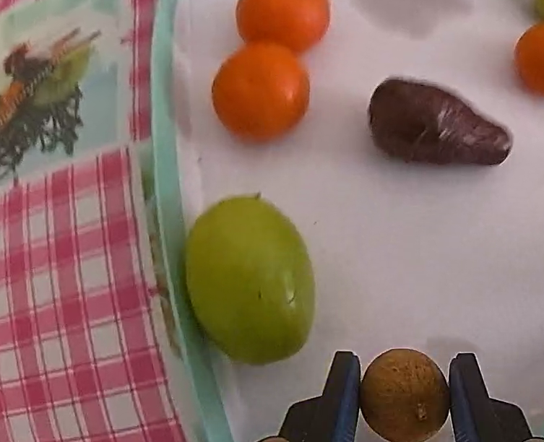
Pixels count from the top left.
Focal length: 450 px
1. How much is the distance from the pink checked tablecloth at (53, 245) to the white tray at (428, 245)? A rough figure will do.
Around 14 centimeters, point to point.
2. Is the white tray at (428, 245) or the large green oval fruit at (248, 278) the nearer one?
It's the large green oval fruit.
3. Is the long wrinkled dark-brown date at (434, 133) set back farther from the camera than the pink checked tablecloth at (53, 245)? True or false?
False.
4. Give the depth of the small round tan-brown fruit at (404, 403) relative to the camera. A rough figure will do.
Somewhere near 10 centimeters.
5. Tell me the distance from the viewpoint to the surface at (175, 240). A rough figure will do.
Depth: 13 centimeters.
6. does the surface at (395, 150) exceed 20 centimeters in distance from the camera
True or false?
False.
